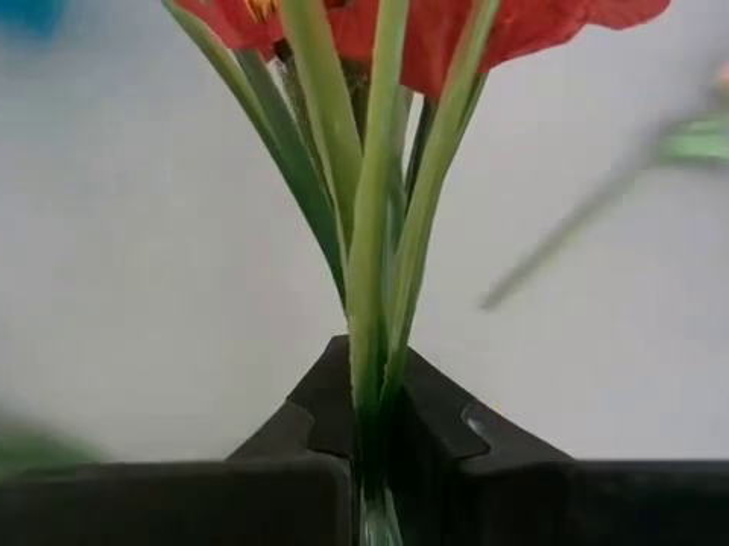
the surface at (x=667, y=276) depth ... 35 cm
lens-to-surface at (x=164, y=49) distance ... 23 cm
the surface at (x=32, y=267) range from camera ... 19 cm
